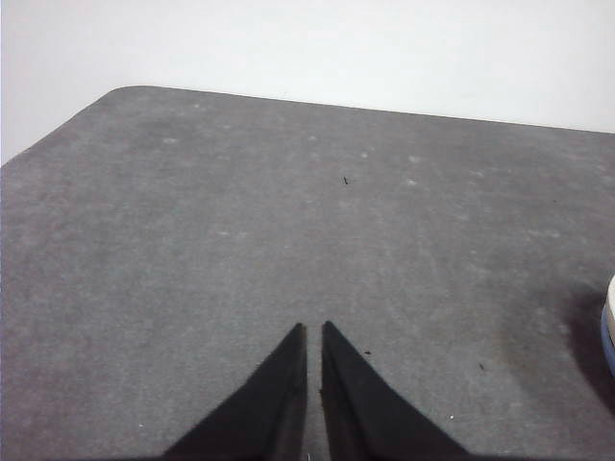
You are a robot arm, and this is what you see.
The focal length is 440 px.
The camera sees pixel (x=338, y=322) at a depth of 29.5 centimeters.
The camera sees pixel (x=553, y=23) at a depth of 65.1 centimeters.
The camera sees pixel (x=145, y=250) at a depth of 33.9 centimeters.
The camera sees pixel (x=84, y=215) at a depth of 37.1 centimeters.
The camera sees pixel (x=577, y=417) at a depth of 25.0 centimeters.
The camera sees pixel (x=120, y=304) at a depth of 28.8 centimeters.
